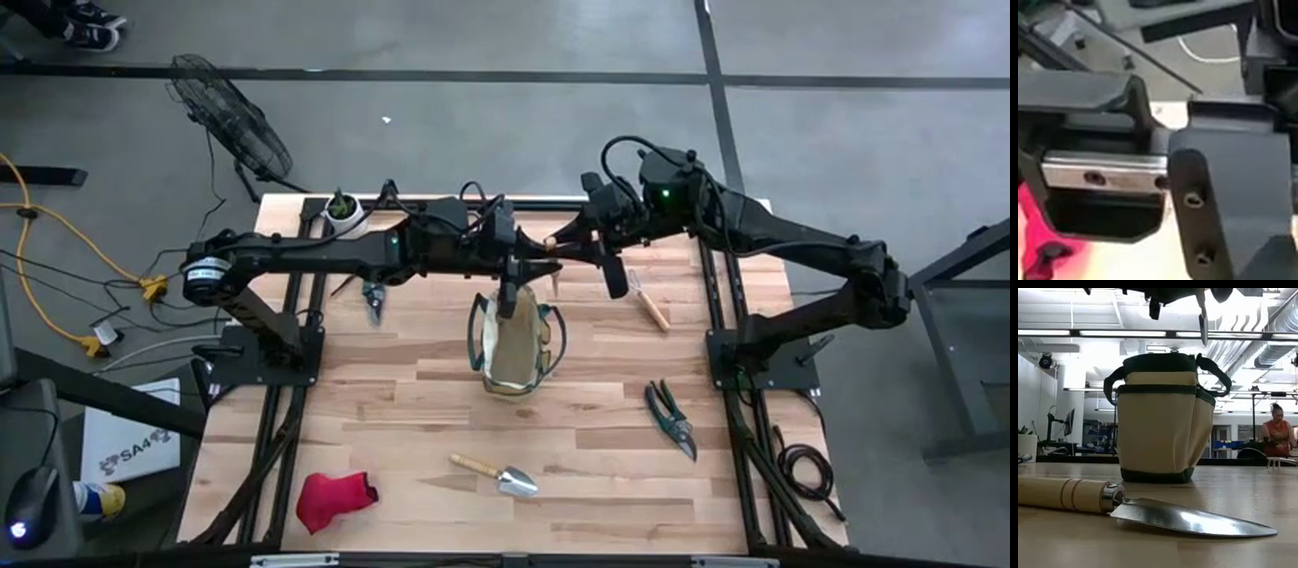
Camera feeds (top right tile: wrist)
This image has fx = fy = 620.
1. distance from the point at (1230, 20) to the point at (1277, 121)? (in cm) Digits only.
93.0
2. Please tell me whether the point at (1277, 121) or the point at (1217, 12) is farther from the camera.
point at (1217, 12)
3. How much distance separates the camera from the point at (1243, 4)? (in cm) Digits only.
104.1
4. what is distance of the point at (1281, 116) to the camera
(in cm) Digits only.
16.0
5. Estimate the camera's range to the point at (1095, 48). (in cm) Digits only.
301.5
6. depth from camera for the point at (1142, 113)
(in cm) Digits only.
16.9
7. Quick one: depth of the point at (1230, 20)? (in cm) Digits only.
106.1
